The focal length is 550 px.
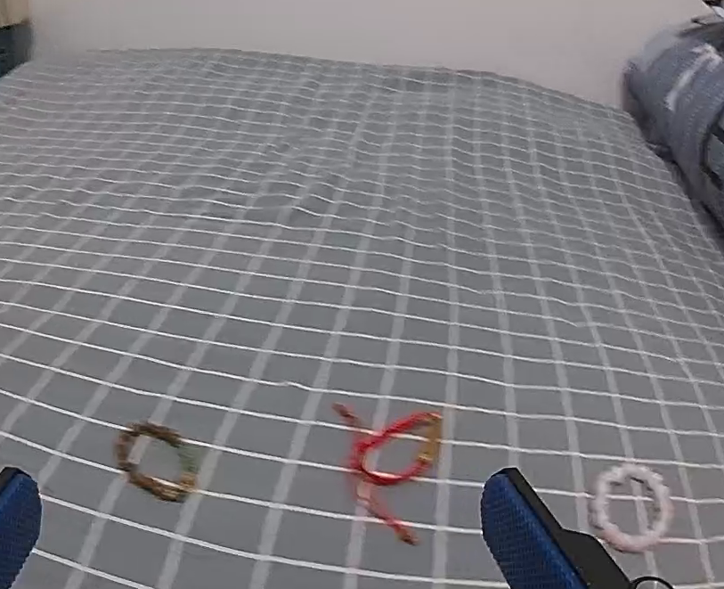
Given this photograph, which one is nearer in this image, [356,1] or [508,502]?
[508,502]

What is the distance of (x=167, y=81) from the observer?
986 millimetres

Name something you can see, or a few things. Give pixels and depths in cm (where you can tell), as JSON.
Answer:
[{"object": "grey checked bed sheet", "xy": [296, 243], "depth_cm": 59.3}, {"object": "red string bracelet", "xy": [390, 462]}, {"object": "white bead bracelet", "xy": [630, 508]}, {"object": "brown bead bracelet", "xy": [157, 462]}]

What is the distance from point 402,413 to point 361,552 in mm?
122

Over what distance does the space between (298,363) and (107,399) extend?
0.150m

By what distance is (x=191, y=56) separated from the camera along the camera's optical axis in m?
1.079

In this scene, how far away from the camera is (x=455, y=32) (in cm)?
106.3

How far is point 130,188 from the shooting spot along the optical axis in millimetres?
675

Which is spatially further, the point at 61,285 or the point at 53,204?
the point at 53,204

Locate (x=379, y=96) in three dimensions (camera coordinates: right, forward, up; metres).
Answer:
(0.043, 0.994, 0.373)

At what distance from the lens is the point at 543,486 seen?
1.137 feet

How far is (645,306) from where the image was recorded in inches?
22.53

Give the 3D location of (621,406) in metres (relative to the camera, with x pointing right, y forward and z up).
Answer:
(0.224, 0.425, -0.091)

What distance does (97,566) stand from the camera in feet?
0.833

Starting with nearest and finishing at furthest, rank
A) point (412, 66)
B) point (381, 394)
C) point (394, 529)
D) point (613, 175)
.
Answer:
point (394, 529), point (381, 394), point (613, 175), point (412, 66)

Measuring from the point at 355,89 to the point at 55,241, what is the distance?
2.173ft

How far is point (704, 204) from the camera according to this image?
0.822m

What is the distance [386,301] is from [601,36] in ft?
2.976
